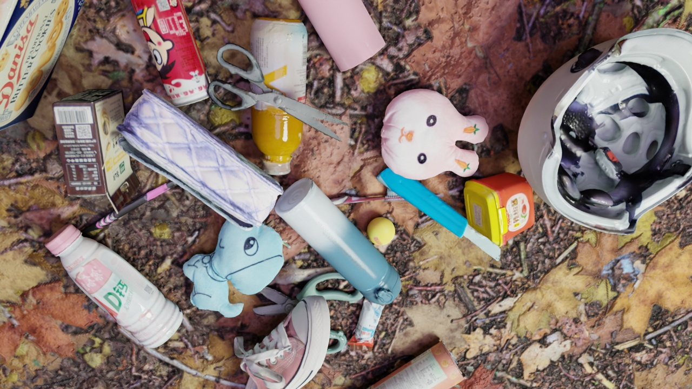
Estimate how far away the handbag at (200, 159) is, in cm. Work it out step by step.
Edge pixels: (127, 114), (271, 210)
True size across the view ~ 20.5 cm
Size in pixels = sqrt((271 - 127)**2 + (210 - 114)**2) = 173 px
Focal length ~ 500 px
Distance = focal length * true size / size in pixels = 500 * 20.5 / 173 = 59.2 cm
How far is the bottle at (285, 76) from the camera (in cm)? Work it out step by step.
Edge pixels: (278, 18), (278, 175)
True size across the view ~ 19.4 cm
Size in pixels = 175 - 18 = 157 px
Distance = focal length * true size / size in pixels = 500 * 19.4 / 157 = 61.8 cm
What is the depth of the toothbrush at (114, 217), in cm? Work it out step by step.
Edge pixels: (51, 253), (172, 182)
True size across the view ~ 18.6 cm
Size in pixels = sqrt((172 - 51)**2 + (253 - 182)**2) = 140 px
Distance = focal length * true size / size in pixels = 500 * 18.6 / 140 = 66.4 cm
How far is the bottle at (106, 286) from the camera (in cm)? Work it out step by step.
Edge pixels: (57, 232), (171, 336)
True size across the view ~ 20.5 cm
Size in pixels = sqrt((171 - 57)**2 + (336 - 232)**2) = 154 px
Distance = focal length * true size / size in pixels = 500 * 20.5 / 154 = 66.6 cm
